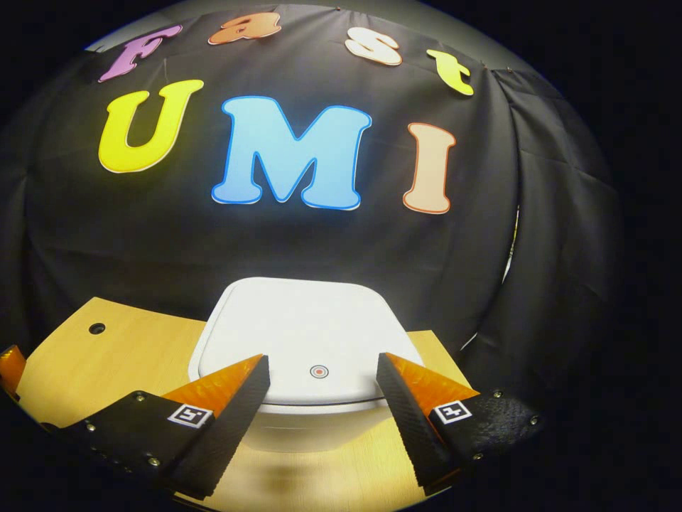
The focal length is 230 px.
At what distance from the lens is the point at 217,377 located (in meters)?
0.100

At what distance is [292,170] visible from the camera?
17.54 inches

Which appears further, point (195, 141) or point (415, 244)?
point (415, 244)

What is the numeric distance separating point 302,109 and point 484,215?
0.612 m

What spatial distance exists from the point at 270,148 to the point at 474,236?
24.77 inches

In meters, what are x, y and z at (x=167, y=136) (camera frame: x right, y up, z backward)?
(-0.377, 0.307, -0.319)

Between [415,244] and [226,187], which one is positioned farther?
[415,244]

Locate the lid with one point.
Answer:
[300, 341]

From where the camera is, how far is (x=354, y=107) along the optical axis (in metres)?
0.428

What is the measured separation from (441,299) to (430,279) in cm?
9.9

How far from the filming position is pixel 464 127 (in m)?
0.510

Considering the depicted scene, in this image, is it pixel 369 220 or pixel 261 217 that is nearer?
pixel 261 217

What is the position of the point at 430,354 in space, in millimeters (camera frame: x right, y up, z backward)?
(259, -314, -554)

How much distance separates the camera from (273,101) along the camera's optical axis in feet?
1.223

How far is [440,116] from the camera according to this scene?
487 millimetres

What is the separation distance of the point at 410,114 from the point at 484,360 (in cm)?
91.8

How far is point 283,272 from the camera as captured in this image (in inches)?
20.68

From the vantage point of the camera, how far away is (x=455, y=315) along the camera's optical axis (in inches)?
27.78
